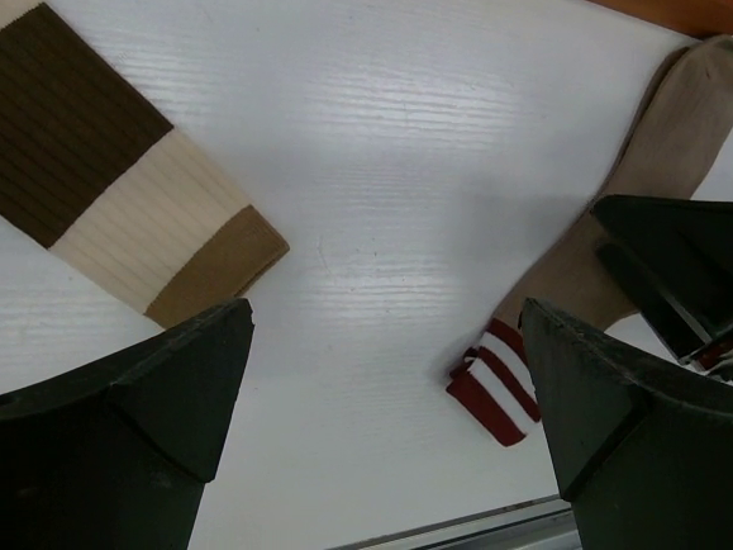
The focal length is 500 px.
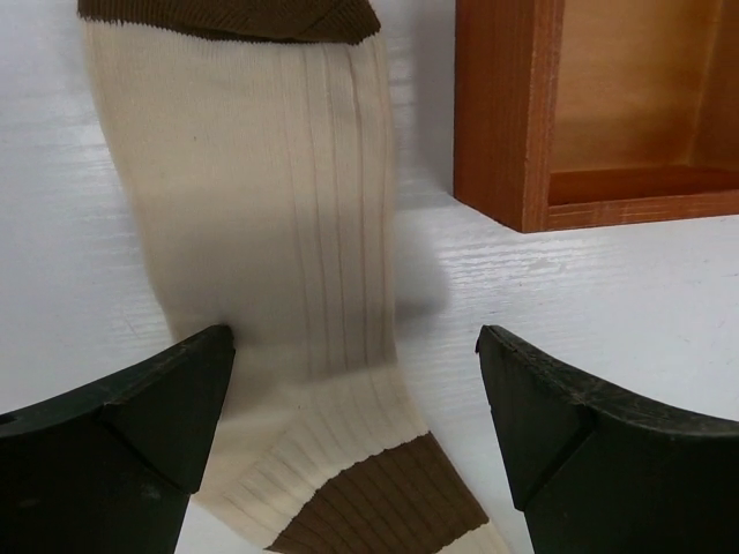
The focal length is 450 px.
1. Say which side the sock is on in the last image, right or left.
Left
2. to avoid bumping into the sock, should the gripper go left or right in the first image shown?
Right
